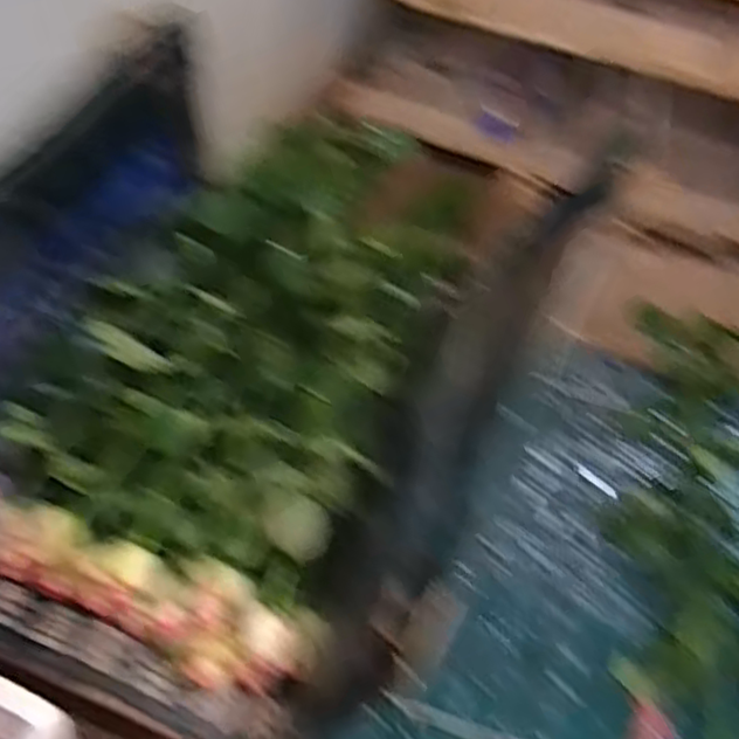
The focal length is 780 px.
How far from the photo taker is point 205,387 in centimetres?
78.8

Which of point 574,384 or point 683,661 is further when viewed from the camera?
point 574,384

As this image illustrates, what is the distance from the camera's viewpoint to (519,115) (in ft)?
4.96

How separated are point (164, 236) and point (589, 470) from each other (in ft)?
1.86

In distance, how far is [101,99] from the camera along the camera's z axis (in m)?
0.75

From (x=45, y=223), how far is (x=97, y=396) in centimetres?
20.0

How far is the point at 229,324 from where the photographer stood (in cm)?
84.8

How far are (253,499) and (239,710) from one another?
181 mm

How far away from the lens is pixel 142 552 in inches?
27.02

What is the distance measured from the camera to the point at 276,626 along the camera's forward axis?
647 mm

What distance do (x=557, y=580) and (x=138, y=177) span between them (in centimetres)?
62.0

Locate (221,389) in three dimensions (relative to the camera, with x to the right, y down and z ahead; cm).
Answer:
(-14.9, 2.1, 78.8)

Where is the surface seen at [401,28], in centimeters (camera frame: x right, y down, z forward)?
(5.8, -61.6, 144.1)

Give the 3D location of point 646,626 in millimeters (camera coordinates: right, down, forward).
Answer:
(272, 253, 768)

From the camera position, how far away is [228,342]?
2.762 feet

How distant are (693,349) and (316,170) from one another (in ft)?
1.84

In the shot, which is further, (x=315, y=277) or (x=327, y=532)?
(x=315, y=277)

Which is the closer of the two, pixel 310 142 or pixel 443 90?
pixel 310 142

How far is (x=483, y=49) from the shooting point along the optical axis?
145.2 centimetres

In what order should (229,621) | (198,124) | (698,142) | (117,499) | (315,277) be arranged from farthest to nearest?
(698,142), (198,124), (315,277), (117,499), (229,621)

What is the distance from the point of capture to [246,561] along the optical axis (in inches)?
26.06

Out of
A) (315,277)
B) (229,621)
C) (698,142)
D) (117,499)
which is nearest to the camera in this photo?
(229,621)

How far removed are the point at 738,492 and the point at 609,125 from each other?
0.85 m
